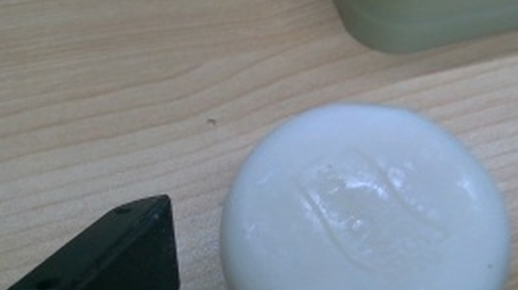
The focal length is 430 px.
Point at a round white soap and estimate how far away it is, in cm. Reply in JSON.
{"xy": [364, 247], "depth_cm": 8.9}
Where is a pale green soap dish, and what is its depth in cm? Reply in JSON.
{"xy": [419, 0], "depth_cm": 14.3}
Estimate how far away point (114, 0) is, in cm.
16.7
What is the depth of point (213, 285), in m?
0.12
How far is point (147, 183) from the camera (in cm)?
13.3
